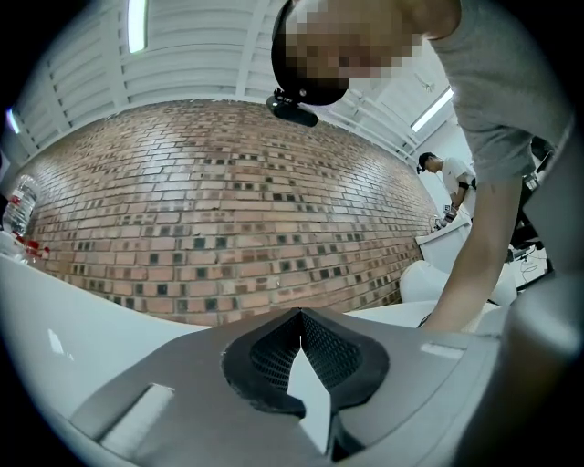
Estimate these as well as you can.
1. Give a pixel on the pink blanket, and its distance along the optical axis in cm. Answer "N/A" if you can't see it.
N/A
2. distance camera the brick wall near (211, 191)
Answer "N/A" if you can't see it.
Approx. 59.2 cm
